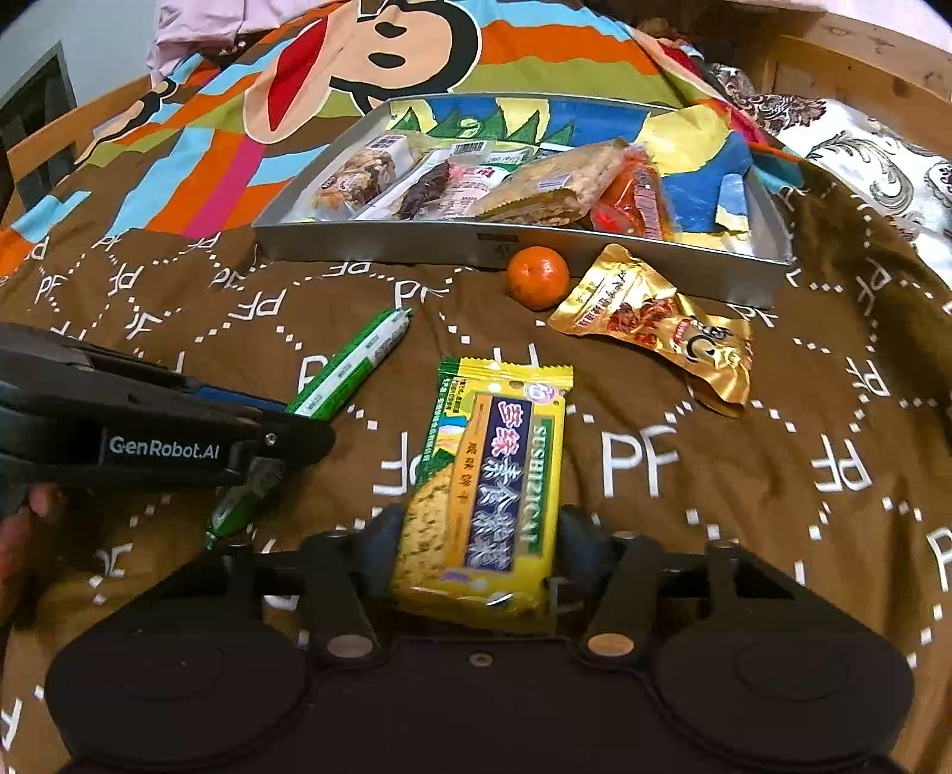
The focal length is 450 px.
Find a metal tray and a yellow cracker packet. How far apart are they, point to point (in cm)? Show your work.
Metal tray: pixel (732, 278), depth: about 20.6 cm
Yellow cracker packet: pixel (477, 539), depth: about 12.7 cm
Gap across the image: about 17.5 cm
Depth gap = 20.6 - 12.7 = 7.9 cm
Distance = sqrt(gap across the image^2 + depth gap^2) = sqrt(17.5^2 + 7.9^2) = 19.2 cm
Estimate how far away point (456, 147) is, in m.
0.331
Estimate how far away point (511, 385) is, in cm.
17.3
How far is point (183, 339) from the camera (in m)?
0.205
